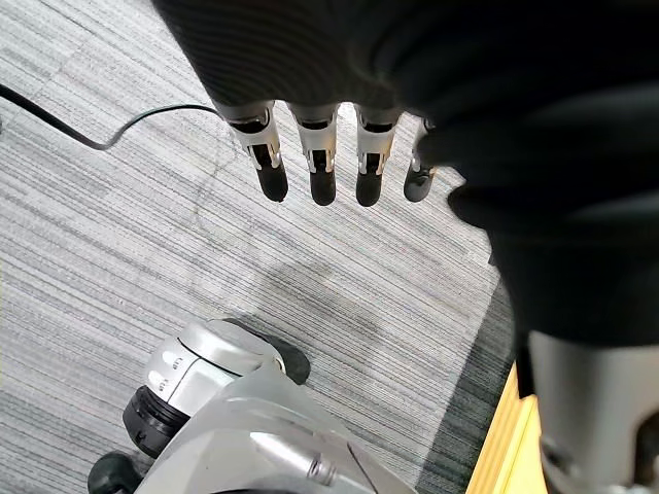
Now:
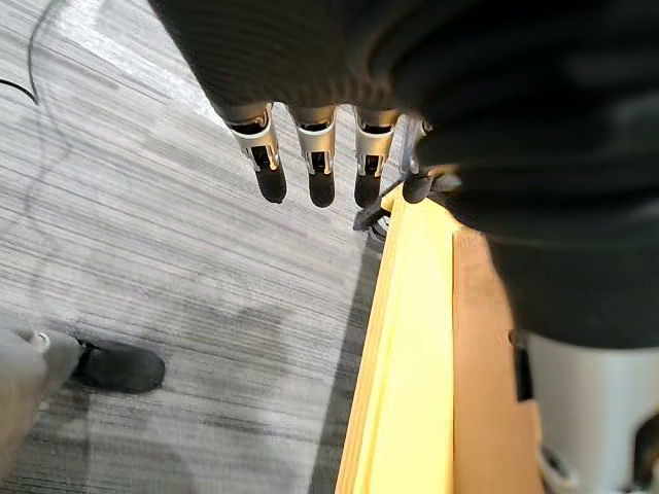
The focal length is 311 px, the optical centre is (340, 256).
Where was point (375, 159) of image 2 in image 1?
on the gripper
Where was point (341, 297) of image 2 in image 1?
[464, 333]
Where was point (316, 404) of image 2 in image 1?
[425, 431]
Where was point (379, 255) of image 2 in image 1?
hidden
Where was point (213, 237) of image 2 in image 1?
[360, 256]
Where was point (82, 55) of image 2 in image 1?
hidden
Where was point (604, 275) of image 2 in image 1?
on the gripper
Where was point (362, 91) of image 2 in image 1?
on the gripper
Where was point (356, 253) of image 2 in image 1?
[487, 289]
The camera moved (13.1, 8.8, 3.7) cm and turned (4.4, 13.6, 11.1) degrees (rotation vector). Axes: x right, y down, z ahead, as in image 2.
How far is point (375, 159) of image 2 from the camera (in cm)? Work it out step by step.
Match in image 1: it moves with the camera, so can't triangulate
Estimated depth ~ 14.9 cm
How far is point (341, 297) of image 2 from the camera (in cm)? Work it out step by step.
Match in image 1: (464, 333)
Lens distortion: small
Without the rotation = (464, 333) rotated by (-4.4, -13.6, -11.1) degrees = (400, 335)
Disparity in x = 400 - 341 = 59 px
Pixels from centre = 400 - 340 = 60 px
Depth = (focal length * move right - pixels from centre * move ahead) / disparity = (311 * 13.1 - 60 * 3.7) / 59 = (4074.1 - 222) / 59 = 3852.1 / 59 = 65.3 cm
